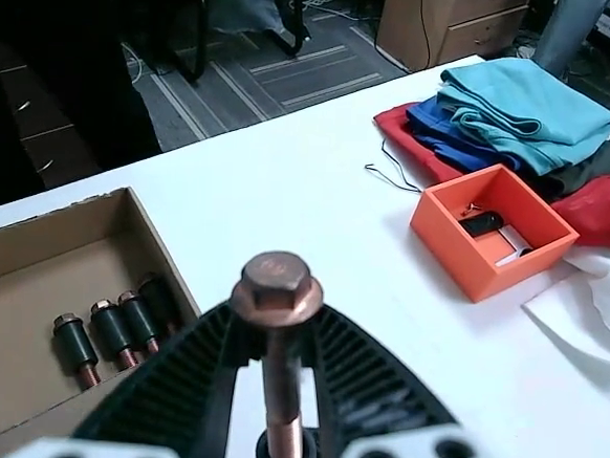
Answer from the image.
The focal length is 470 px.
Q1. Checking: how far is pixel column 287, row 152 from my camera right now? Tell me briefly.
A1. The camera is separated from pixel column 287, row 152 by 52.7 centimeters.

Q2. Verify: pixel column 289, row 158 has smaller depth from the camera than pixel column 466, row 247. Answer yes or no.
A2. no

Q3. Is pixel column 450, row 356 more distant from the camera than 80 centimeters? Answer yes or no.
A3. no

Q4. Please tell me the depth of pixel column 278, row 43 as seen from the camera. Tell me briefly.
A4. The camera is separated from pixel column 278, row 43 by 196.2 centimeters.

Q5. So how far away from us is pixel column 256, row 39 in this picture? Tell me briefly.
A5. In this image, the depth of pixel column 256, row 39 is roughly 196.7 centimeters.

